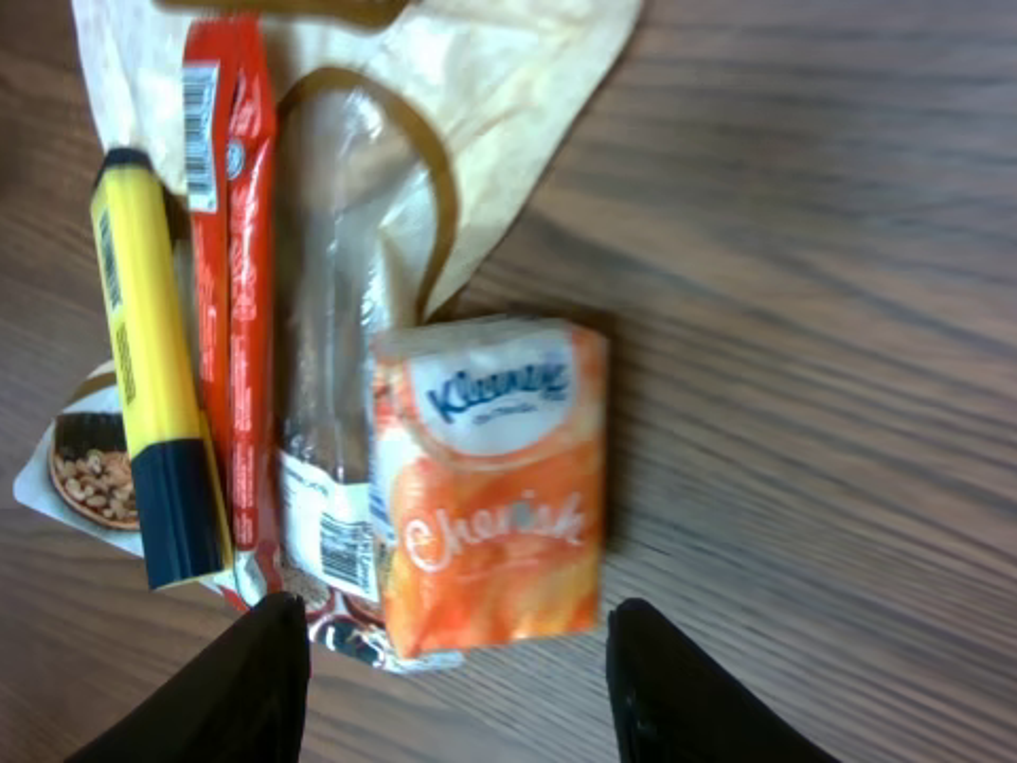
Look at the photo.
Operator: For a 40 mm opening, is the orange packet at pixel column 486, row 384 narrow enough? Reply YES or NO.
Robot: NO.
